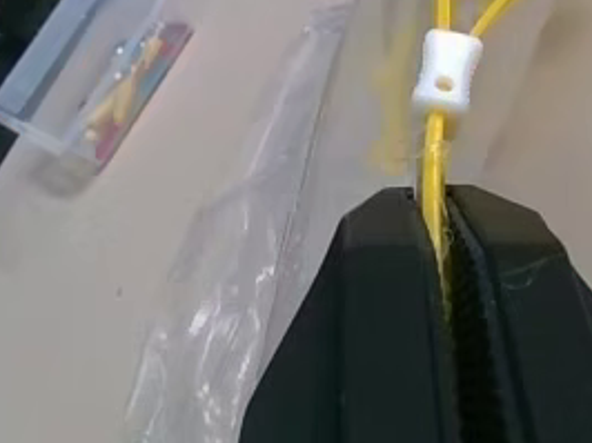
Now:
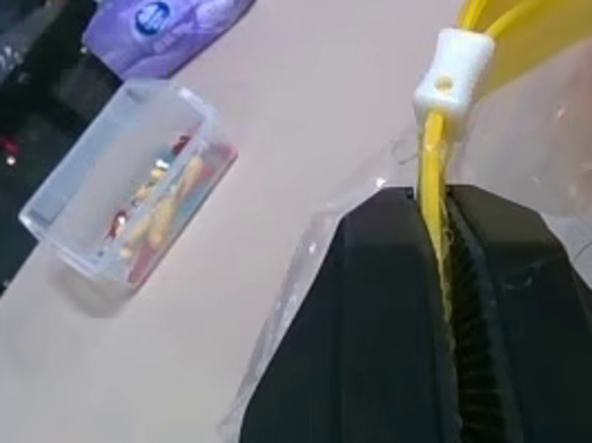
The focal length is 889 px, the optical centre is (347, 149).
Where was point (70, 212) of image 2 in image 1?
[35, 102]
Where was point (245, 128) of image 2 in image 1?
[201, 5]
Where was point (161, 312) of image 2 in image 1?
[128, 177]
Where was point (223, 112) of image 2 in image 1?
out of view
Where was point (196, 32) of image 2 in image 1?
out of view
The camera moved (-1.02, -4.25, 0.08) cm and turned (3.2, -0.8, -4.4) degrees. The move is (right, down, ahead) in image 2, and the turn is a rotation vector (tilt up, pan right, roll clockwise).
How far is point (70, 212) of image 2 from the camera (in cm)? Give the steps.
Match in image 1: (35, 102)
Lens distortion: small
Without the rotation = (35, 102) rotated by (-3.2, 0.8, 4.4) degrees = (52, 129)
Parallax in y = 129 - 212 = -83 px
Pixels from centre = 129 - 149 = -20 px
Depth = (focal length * move down - pixels from centre * move ahead) / parallax = (889 * (-4.25) - (-20) * 0.08) / (-83) = (-3778.25 - (-1.6)) / (-83) = -3776.65 / (-83) = 45.5 cm
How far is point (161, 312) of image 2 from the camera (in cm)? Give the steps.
Match in image 1: (128, 177)
Lens distortion: small
Without the rotation = (128, 177) rotated by (-3.2, 0.8, 4.4) degrees = (137, 210)
Parallax in y = 210 - 312 = -102 px
Pixels from centre = 210 - 149 = 61 px
Depth = (focal length * move down - pixels from centre * move ahead) / parallax = (889 * (-4.25) - 61 * 0.08) / (-102) = (-3778.25 - 4.88) / (-102) = -3783.13 / (-102) = 37.1 cm
